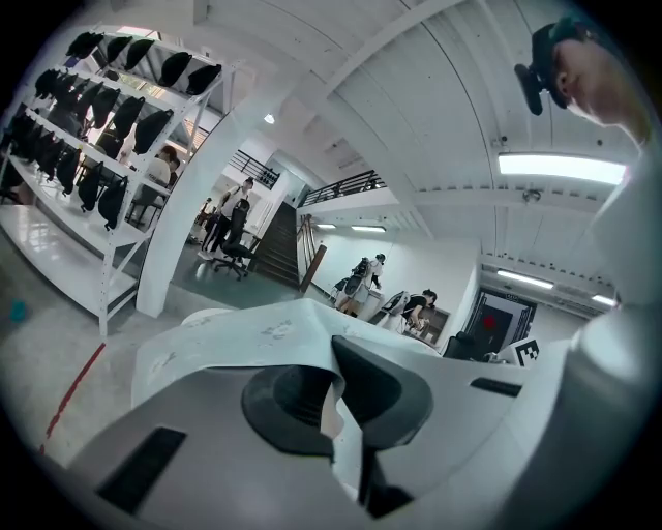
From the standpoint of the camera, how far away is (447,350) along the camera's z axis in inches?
88.18

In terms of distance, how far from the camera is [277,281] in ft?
11.836

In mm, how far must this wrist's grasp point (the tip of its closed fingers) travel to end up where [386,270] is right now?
3868

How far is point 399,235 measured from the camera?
12.613ft

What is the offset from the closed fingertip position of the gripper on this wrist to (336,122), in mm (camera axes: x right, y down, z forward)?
(68, -1716, 1376)

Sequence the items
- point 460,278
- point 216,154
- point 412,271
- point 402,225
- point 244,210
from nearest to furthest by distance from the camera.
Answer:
point 216,154 → point 244,210 → point 460,278 → point 412,271 → point 402,225

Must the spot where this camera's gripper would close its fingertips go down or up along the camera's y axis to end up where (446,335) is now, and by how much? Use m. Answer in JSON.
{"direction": "down", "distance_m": 1.229}

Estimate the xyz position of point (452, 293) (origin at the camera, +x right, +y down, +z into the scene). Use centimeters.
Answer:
(226.1, 56.9, 243.9)

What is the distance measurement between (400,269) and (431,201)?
1755 millimetres

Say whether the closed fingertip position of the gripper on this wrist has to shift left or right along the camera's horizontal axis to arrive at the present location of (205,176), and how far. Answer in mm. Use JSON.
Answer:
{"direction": "left", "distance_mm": 1024}

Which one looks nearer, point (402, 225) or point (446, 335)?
point (446, 335)

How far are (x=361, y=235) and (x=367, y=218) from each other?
67.1cm

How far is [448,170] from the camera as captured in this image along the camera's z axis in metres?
1.623

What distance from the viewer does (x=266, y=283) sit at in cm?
291.1

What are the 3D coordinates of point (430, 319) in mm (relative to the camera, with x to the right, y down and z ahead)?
(1844, 1040, 2493)

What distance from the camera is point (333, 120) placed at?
146.9cm

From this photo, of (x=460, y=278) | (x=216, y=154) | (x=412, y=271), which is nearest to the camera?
(x=216, y=154)

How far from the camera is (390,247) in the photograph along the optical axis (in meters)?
3.905

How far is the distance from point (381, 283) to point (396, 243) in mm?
1097

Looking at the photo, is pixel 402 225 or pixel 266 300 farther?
pixel 402 225

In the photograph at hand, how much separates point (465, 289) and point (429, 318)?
0.853 m

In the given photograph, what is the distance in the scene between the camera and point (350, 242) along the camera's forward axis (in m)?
5.126

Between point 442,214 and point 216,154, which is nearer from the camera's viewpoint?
point 216,154

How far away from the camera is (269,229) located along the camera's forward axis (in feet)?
10.336

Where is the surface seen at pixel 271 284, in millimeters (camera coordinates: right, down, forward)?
(-1196, 436, 3058)

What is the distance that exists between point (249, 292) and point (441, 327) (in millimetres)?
3162

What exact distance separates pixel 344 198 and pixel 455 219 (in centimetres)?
271.6
